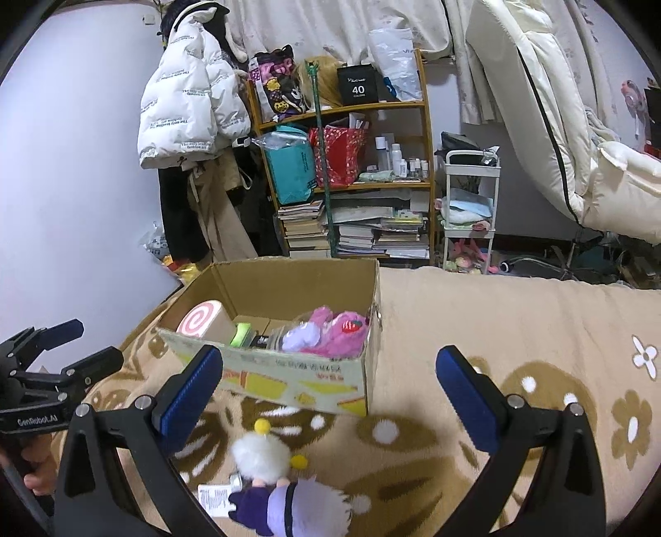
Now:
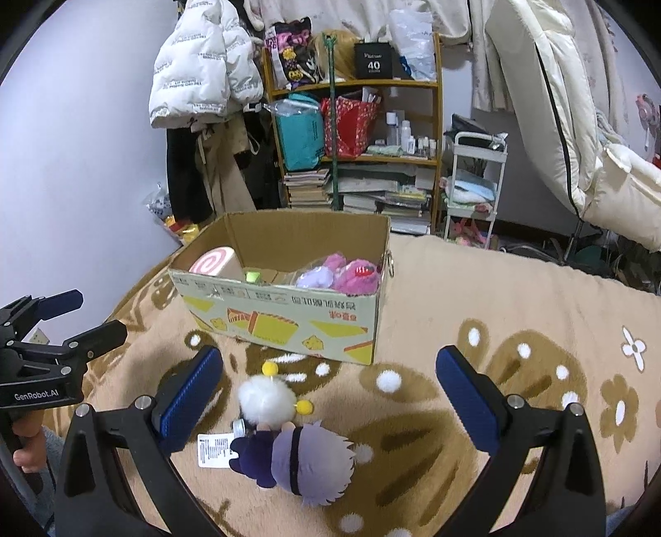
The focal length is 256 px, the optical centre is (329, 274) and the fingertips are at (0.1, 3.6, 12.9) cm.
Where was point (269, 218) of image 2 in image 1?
[255, 268]
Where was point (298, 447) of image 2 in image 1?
[292, 503]
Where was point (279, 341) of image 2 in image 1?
[272, 397]
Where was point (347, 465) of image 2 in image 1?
[343, 518]
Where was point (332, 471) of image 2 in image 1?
[328, 524]
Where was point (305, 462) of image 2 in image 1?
[299, 517]
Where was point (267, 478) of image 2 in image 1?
[265, 529]
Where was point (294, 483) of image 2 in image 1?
[289, 535]
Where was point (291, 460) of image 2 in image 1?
[286, 515]
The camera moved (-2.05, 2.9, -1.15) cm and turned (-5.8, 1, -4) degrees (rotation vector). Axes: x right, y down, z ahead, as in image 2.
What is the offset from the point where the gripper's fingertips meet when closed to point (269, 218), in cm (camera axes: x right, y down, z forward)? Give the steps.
In image 1: (255, 268)
Lens distortion: small
Corrected for the turn = (255, 268) rotated by (5.8, -1, 4) degrees = (251, 236)
Shift in x = 251 - 269 = -18 px
Pixels from centre = 251 - 329 = -78 px
Depth = (focal length * move right - pixels from centre * move ahead) / shift = (256 * (-2.05) - (-78) * (-1.15)) / (-18) = (-524.8 - 89.7) / (-18) = -614.5 / (-18) = 34.1 cm
Right of the camera ≈ -8.3 cm
Down from the camera ≈ -7.7 cm
From the fingertips = (right, down, depth) - fingertips = (-8.3, -7.7, 34.1) - (0.1, 3.6, 12.9) = (-8.4, -11.3, 21.2) cm
Between the fingers? no
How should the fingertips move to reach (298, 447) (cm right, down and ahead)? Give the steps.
In image 1: (292, 503)
Lens distortion: too large to triangulate
Depth by eye ≈ 17.2 cm
Right of the camera ≈ -2.5 cm
Down from the camera ≈ 14.1 cm
From the fingertips = (right, down, depth) - fingertips = (-2.5, 14.1, 17.2) - (0.1, 3.6, 12.9) = (-2.6, 10.5, 4.3) cm
Between the fingers? no
